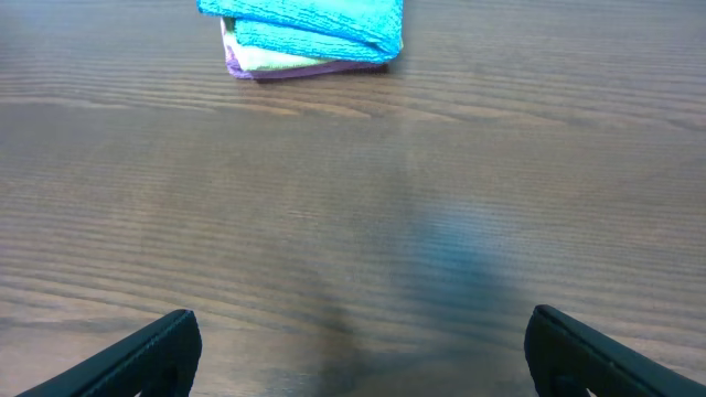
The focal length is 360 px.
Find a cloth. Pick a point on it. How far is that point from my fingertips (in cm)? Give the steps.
Where the fingertips would meet: at (351, 326), depth ≈ 9.5 cm
Cloth: at (329, 29), depth ≈ 27.7 cm
Forward = object depth − fingertip depth = 27.7 − 9.5 = 18.2 cm
Right of the fingertips ≈ -1.9 cm
Down from the fingertips ≈ -16.6 cm
Straight-line distance = √(forward² + right² + down²) = √(18.2² + (-1.9)² + (-16.6)²) = 24.7 cm
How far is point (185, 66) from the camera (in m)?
0.355
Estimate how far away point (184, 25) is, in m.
0.404
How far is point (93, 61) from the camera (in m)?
0.370
